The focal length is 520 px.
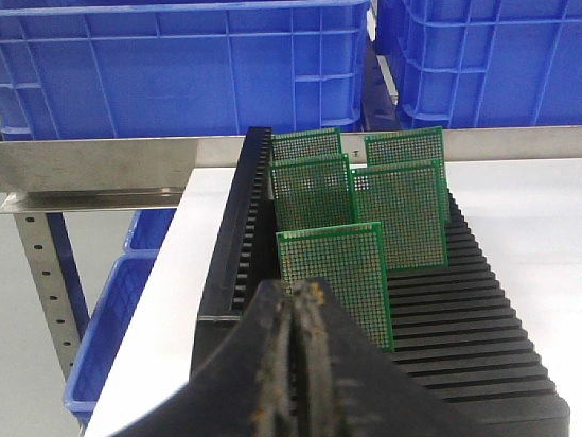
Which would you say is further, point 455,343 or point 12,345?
point 12,345

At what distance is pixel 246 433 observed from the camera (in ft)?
0.21

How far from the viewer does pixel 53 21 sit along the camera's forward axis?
50.5 centimetres

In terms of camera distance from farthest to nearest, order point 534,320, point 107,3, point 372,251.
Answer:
1. point 107,3
2. point 534,320
3. point 372,251

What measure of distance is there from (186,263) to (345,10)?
285 millimetres

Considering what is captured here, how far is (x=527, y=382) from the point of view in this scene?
27.4 centimetres

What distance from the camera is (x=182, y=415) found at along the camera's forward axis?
6.7cm

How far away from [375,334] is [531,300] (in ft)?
0.48

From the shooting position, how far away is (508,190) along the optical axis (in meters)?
0.53

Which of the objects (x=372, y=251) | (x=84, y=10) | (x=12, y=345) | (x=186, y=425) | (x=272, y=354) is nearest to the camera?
(x=186, y=425)

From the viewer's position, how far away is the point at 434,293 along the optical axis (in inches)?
13.43

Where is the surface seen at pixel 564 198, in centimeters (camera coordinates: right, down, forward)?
(26.6, -1.9, 51.0)

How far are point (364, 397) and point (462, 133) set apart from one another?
55.3 cm

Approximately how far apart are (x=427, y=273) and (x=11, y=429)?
1.25 meters

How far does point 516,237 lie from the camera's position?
45.7 centimetres

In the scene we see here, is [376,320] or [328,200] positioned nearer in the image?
[376,320]

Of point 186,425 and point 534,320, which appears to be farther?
point 534,320

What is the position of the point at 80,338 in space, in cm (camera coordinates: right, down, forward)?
(-36.5, 20.7, 91.5)

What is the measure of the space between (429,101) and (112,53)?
1.119 feet

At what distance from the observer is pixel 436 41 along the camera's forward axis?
1.724 feet

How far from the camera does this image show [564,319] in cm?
36.4

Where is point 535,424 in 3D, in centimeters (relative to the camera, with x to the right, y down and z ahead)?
(11.8, 9.9, 25.7)

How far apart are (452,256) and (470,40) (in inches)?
10.35
